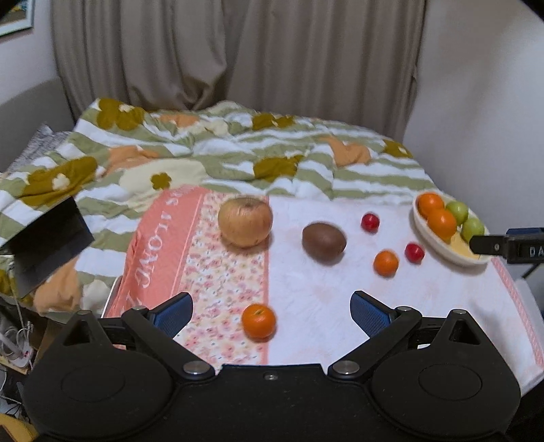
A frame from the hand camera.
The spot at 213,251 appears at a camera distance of 33.8 cm.
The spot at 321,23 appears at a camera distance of 97.9 cm.
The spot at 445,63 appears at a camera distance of 81.9 cm.
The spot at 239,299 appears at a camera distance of 29.1 cm.
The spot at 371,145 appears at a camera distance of 106.1 cm.
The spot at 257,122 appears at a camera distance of 112.7 cm.
